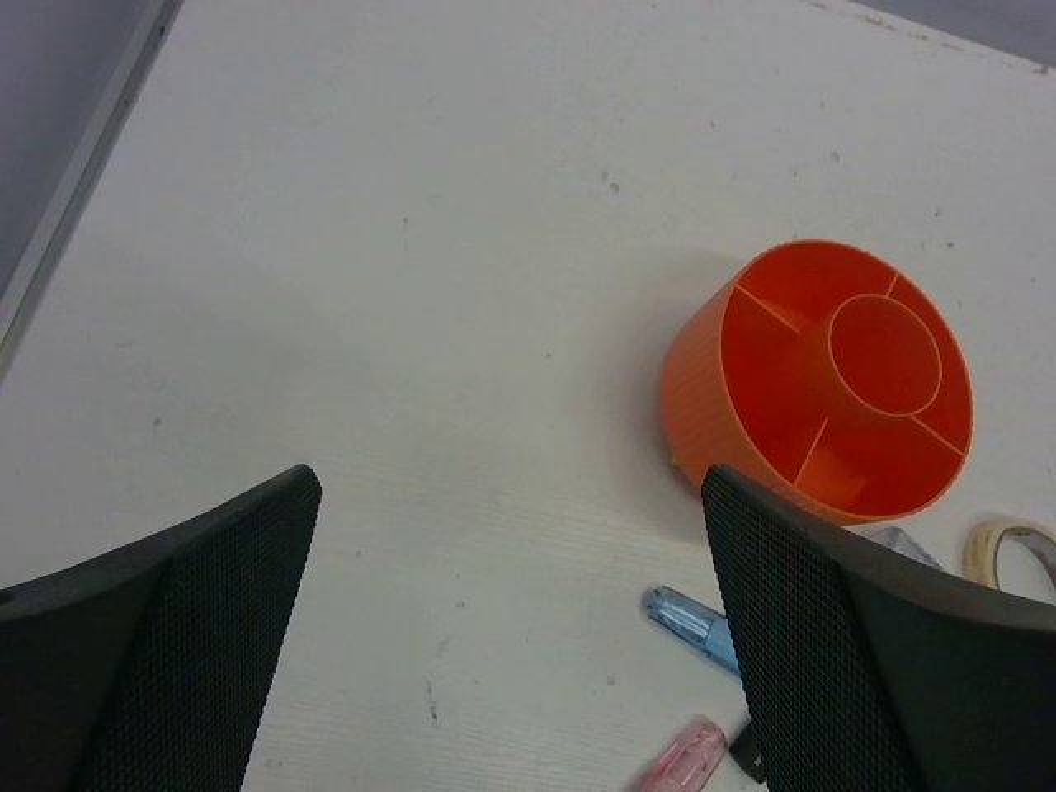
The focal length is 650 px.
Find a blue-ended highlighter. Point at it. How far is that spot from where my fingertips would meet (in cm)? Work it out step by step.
Where the fingertips would meet: pixel (502, 507), depth ≈ 14.8 cm
Blue-ended highlighter: pixel (687, 617), depth ≈ 35.5 cm
Forward = object depth − fingertip depth = 35.5 − 14.8 = 20.7 cm
Right of the fingertips ≈ 9.0 cm
Down from the fingertips ≈ 9.6 cm
Total distance = √(forward² + right² + down²) = √(20.7² + 9.0² + 9.6²) = 24.5 cm
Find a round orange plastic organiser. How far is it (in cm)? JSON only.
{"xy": [815, 378], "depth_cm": 29.8}
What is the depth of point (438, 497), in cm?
36.2
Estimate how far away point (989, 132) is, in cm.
51.8
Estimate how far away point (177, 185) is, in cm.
38.4
